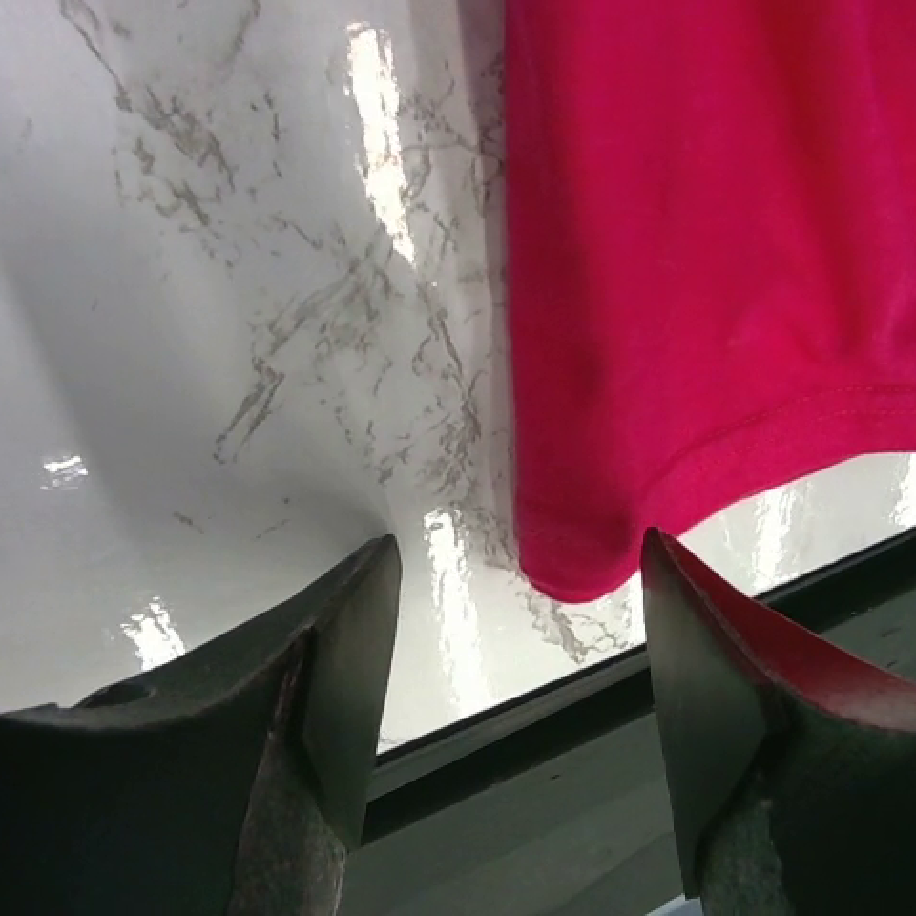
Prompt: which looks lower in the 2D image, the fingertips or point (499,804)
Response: point (499,804)

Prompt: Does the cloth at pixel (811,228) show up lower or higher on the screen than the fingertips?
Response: higher

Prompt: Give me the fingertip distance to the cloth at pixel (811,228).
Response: 8.6 cm

